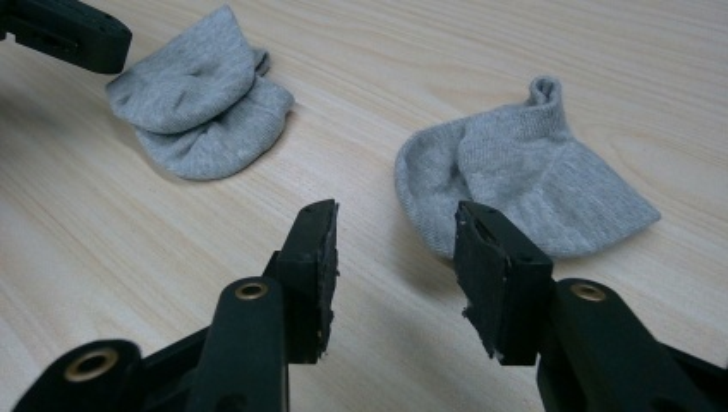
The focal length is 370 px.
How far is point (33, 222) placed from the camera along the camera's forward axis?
0.546 feet

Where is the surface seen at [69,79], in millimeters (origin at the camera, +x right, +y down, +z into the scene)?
(-175, -75, 221)

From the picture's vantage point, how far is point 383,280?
143 millimetres

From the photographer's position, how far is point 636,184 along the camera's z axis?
0.160m

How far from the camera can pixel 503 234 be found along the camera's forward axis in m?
0.079

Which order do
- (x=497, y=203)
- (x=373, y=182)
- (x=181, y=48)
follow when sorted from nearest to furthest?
(x=497, y=203) → (x=373, y=182) → (x=181, y=48)

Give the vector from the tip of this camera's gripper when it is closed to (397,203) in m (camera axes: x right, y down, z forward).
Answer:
(0.006, -0.008, 0.049)

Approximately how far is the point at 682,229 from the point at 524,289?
125mm

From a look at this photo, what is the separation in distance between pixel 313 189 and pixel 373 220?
0.104ft

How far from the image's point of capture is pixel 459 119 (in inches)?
6.69

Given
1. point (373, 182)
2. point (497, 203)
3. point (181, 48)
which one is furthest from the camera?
point (181, 48)

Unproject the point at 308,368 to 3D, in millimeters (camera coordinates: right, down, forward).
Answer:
(-19, 56, 127)

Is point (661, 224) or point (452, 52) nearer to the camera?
point (661, 224)

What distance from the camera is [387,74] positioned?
0.680ft

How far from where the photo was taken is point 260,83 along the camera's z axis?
18.8 centimetres

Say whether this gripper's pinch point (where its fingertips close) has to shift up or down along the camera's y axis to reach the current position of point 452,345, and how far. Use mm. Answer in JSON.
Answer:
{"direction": "down", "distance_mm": 42}

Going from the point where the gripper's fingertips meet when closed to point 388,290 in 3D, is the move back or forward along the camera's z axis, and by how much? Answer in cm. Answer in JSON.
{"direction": "forward", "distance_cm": 2.8}

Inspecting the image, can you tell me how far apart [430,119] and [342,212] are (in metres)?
0.068

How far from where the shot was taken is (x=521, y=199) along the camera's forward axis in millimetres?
147

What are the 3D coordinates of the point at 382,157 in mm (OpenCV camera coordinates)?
(9, -23, 176)

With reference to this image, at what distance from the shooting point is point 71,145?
0.191 metres

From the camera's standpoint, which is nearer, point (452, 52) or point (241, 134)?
point (241, 134)

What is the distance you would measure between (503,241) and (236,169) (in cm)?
13.3

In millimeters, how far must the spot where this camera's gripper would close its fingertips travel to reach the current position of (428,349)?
48

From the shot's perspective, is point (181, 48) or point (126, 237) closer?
point (126, 237)

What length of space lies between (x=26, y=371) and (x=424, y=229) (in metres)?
0.149

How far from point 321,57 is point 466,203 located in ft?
0.518
